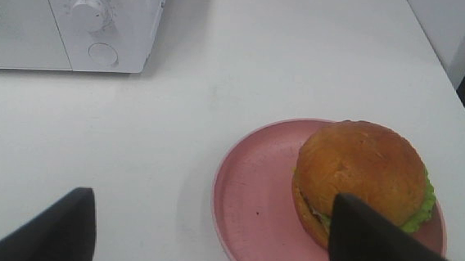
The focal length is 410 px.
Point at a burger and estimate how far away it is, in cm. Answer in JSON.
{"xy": [360, 173], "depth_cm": 32.2}
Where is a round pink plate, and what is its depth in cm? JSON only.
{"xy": [241, 209], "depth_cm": 40.6}
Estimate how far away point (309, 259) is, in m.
0.37
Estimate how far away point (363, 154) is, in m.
0.33
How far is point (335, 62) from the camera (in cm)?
56.6
